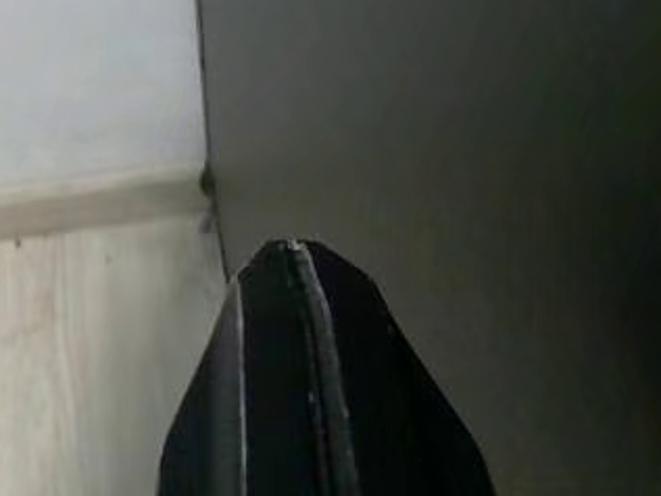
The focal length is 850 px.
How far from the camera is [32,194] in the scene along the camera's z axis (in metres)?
0.836

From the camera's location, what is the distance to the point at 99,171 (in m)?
0.828

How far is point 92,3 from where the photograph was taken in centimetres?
62.7

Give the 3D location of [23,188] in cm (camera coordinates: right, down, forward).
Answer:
(-30.2, -5.7, 82.7)

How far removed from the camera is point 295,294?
0.296ft

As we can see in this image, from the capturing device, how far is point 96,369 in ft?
2.735

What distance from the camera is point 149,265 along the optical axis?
89.2 centimetres

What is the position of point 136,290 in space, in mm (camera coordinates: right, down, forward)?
(-197, 44, 877)

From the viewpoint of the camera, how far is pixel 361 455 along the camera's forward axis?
0.239ft

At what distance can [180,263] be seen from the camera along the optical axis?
89.4 cm

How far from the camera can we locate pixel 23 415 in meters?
0.808

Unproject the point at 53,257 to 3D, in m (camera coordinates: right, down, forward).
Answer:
(-0.291, 0.011, 0.890)
